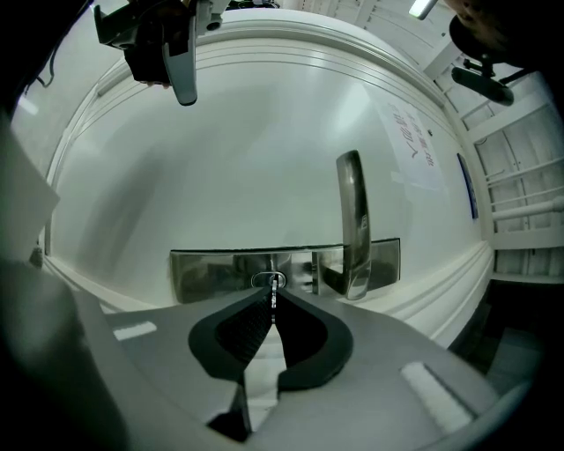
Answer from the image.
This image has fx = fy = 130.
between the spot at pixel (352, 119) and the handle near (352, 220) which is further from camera The spot at pixel (352, 119).
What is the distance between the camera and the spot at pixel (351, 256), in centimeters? 10.5 cm.
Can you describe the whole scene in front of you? A gripper with black finger pads is at the lock of a white door, which has a shiny metal plate and a lever handle. A sheet of paper with red markings is stuck to the door. Other dark equipment shows near the top corners, and there is white framework off to the right.
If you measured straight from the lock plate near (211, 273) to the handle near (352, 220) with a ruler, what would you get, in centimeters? 15.9 cm.
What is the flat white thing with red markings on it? It is a sheet of paper stuck to the door.
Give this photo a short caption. Gripper holding a key at a door lock
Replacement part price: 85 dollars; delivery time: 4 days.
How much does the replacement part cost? 85 dollars
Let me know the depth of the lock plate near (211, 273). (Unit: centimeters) 13.9 cm.
